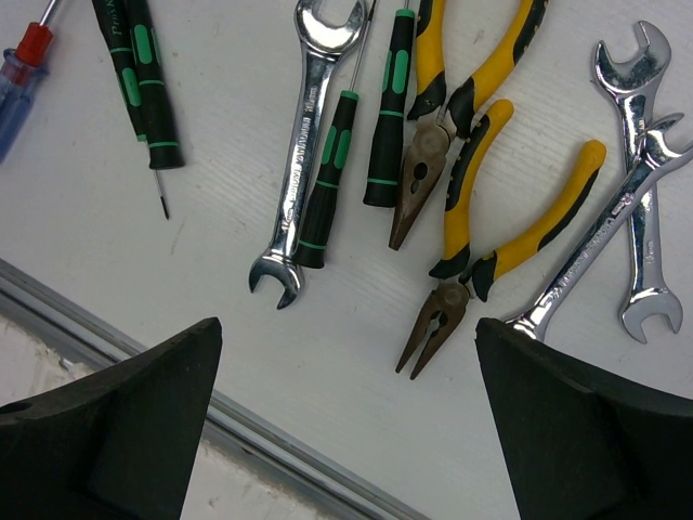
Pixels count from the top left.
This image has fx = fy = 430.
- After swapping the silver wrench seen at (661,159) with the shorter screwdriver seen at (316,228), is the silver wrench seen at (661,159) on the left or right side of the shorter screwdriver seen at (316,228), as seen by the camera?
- Left
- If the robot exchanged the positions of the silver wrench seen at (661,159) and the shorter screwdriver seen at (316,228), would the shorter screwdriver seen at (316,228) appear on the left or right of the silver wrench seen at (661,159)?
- Right
